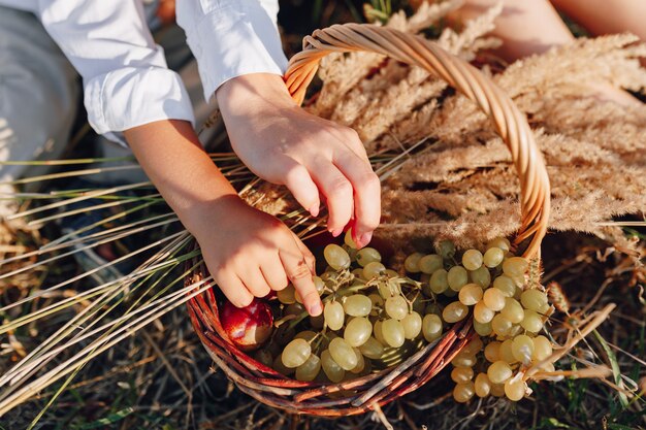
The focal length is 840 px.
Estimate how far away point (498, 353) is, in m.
0.777
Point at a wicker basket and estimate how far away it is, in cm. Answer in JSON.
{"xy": [461, 330], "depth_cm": 76.7}
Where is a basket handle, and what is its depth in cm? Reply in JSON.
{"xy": [456, 79], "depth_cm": 66.6}
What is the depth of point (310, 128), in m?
0.729
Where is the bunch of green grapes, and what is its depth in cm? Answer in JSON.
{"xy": [415, 318], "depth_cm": 77.1}
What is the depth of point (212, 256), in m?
0.769
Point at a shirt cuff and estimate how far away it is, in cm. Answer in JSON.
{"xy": [134, 99], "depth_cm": 83.9}
